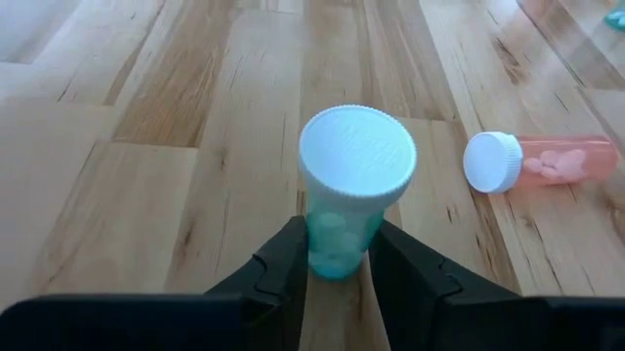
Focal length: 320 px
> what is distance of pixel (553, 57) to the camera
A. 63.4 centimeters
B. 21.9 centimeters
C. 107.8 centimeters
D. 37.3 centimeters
B
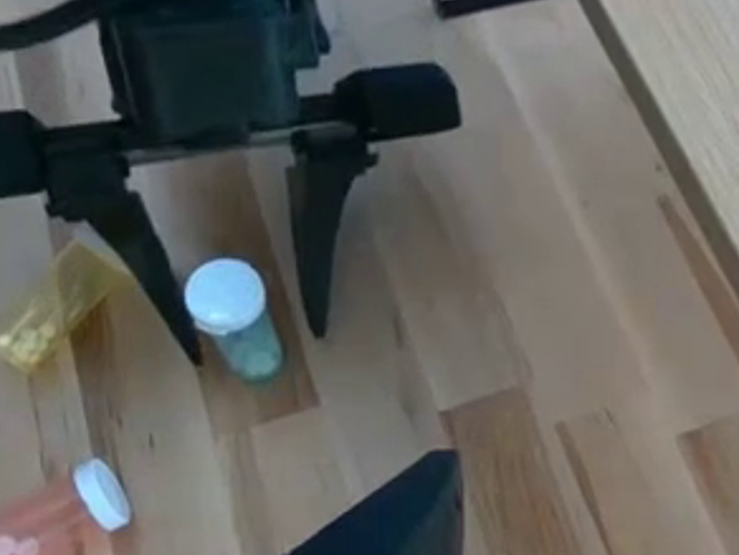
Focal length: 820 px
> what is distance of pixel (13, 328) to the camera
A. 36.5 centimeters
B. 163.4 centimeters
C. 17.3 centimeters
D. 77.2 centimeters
A
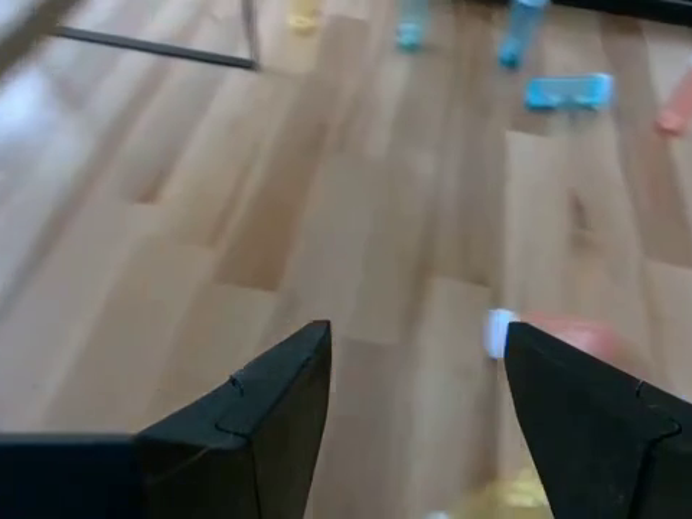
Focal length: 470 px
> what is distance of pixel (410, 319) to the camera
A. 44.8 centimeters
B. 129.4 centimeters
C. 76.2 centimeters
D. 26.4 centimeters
D
